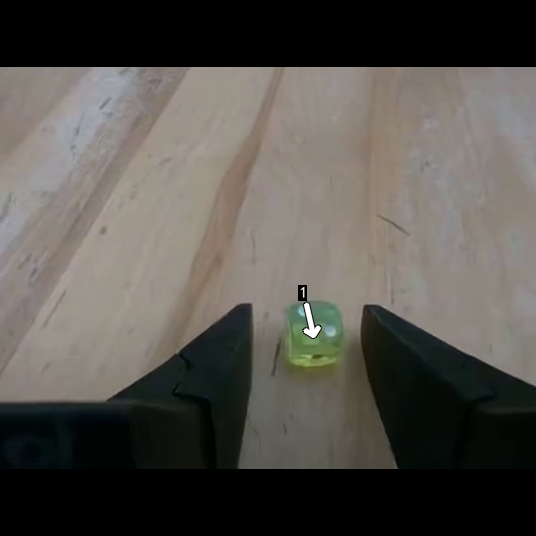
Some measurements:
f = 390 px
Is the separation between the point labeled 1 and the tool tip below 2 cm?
yes
